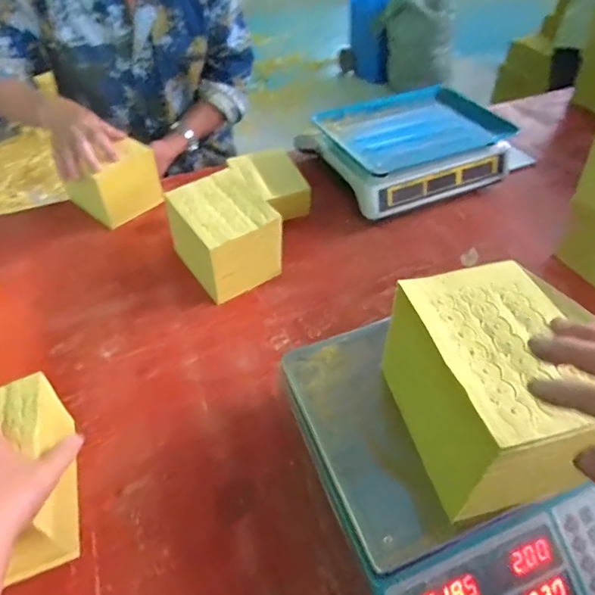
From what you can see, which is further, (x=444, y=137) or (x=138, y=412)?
(x=444, y=137)

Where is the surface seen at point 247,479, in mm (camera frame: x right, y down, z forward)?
(-55, 202, 493)

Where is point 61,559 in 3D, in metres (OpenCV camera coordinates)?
(-0.233, 0.259, 0.438)

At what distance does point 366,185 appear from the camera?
0.742m

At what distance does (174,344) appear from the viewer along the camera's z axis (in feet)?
2.030

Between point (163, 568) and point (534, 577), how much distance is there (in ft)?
1.121

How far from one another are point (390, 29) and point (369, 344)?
257.5cm

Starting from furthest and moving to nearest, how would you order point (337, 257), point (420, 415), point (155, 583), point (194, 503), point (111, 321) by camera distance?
point (337, 257)
point (111, 321)
point (194, 503)
point (155, 583)
point (420, 415)

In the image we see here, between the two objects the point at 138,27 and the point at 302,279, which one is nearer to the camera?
the point at 302,279

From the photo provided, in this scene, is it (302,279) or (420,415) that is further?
(302,279)

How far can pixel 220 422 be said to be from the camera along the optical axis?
21.31 inches

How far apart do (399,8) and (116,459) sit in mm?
2613

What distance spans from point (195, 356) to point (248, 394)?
97mm

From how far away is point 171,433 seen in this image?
529 mm

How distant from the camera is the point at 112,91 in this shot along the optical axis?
0.910 m

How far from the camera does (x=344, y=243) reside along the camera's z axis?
0.756 meters

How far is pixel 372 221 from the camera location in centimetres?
77.4

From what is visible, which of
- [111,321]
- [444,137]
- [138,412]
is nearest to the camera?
[138,412]

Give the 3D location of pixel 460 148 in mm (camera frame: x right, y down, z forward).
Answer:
(294, -268, 799)

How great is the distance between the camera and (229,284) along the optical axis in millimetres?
651

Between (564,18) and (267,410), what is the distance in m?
2.083

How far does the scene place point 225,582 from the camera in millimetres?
429

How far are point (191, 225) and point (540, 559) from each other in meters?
0.542
